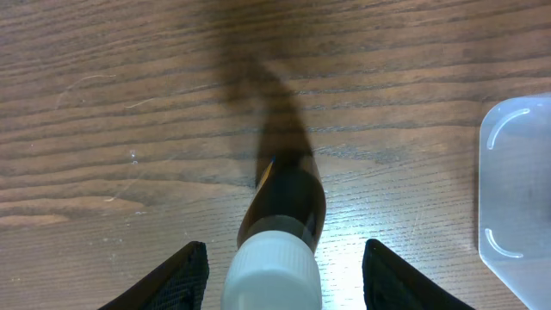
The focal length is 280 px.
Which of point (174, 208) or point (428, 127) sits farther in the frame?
point (174, 208)

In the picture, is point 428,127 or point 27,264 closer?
point 428,127

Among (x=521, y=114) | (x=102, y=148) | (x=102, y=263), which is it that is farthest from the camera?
(x=102, y=263)

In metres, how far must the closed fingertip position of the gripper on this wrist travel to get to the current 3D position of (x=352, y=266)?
0.13

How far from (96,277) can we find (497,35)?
31.9 cm

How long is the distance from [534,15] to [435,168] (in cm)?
10.0

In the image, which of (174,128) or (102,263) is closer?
(174,128)

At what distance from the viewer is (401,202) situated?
186mm

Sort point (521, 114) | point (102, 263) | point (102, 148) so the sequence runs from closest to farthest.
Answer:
point (521, 114) → point (102, 148) → point (102, 263)

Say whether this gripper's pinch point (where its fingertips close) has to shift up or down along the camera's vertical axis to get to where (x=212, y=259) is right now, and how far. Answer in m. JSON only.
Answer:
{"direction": "down", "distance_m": 0.043}

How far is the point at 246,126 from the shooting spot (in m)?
0.18

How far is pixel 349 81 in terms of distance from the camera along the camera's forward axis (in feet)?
0.56

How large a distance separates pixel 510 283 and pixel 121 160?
0.28m

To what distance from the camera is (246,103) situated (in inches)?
7.00

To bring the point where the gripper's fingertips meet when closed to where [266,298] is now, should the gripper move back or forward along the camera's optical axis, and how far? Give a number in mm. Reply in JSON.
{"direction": "back", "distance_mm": 24}

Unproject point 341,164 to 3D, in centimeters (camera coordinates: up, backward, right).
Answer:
(-0.6, -18.3, 4.2)

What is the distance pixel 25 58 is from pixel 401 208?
0.876ft

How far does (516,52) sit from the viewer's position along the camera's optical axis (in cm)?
16.1

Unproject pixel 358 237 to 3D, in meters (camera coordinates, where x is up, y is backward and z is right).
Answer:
(-0.057, -0.194, 0.056)

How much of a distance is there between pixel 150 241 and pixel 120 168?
0.06m

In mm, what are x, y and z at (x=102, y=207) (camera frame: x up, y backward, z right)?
(-38, -201, -127)

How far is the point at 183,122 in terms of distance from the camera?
0.18 m

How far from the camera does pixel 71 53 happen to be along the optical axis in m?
0.18

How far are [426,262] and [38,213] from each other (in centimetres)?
28.4

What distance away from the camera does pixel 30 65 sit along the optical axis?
18.1cm

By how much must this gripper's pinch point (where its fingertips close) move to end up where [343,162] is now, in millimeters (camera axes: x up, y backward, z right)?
(29, -87, 44)

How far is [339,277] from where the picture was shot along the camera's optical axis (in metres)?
0.20
